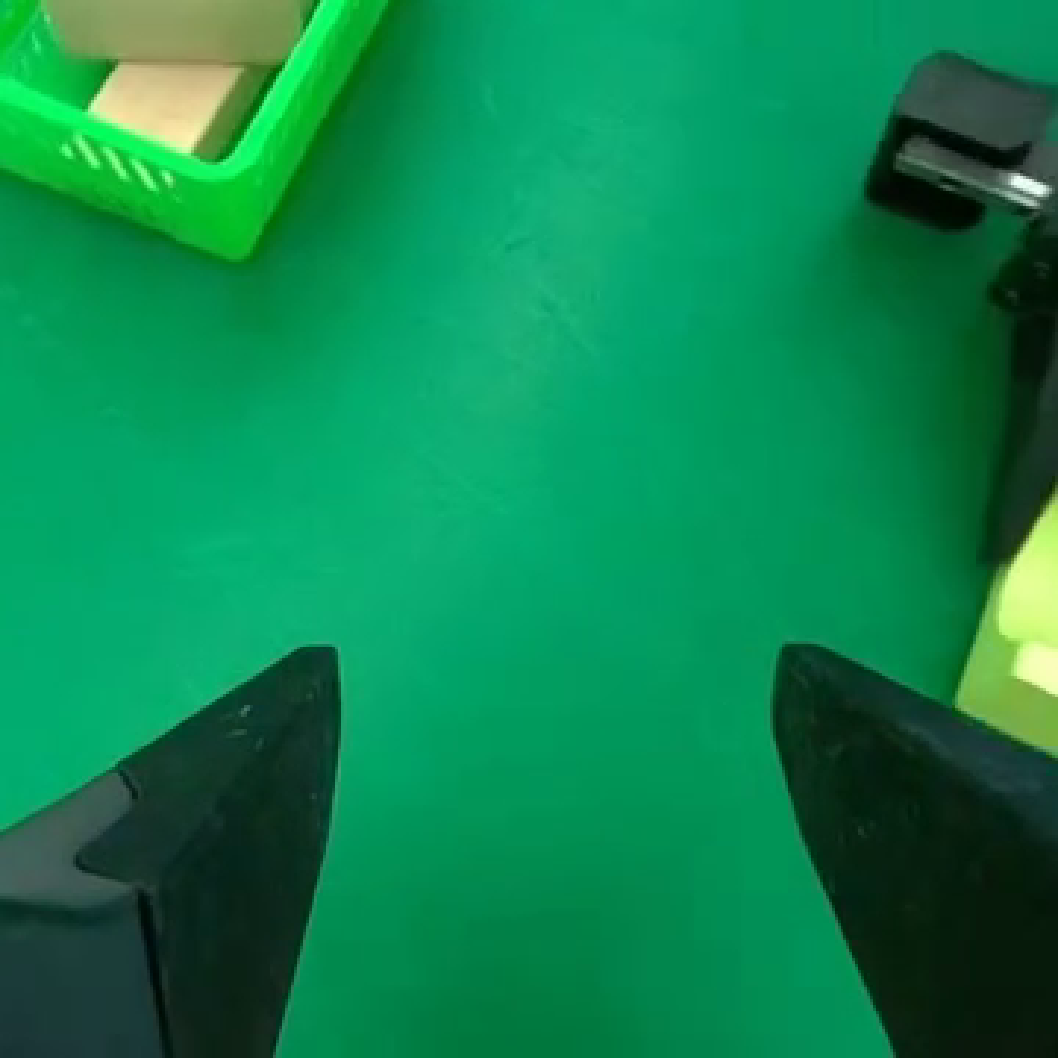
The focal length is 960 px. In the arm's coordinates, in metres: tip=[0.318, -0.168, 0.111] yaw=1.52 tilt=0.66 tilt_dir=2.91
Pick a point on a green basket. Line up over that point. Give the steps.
Green basket: at (24, 133)
Spot straight below the gripper: (439, 767)
Offset right in the picture: about -0.101 m
Offset up in the picture: about 0.140 m
Picture right, in the arm's axes = (cos(yaw), sin(yaw)) = (cos(1.52), sin(1.52)) = (0.051, 0.999)
Picture up, in the arm's axes = (-sin(yaw), cos(yaw)) = (-0.999, 0.051)
Move = offset right * picture right + offset up * picture up = -0.101 * (0.051, 0.999) + 0.140 * (-0.999, 0.051) = (-0.145, -0.094) m
New position = tip + move = (0.318, -0.168) + (-0.145, -0.094) = (0.173, -0.262) m
Distance to move = sqrt((-0.145)^2 + (-0.094)^2) = 0.173 m
Already lined up (within 0.02 m)? 0.173 >= 0.02, so no
